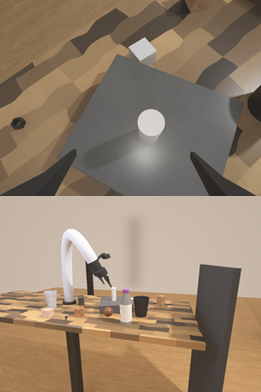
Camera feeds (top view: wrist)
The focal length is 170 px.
<question>Does reaching the nut mean moving the hand left or right?</question>
<answer>left</answer>
<question>Calculate the tool-frame translation, excluding approach, that aligns the gripper with the cylinder. Answer in metres.</question>
<answer>right by 0.017; up by 0.017</answer>
<question>Determine the axial distance between the fingertips and the nut. Answer in metres.</question>
<answer>0.154</answer>
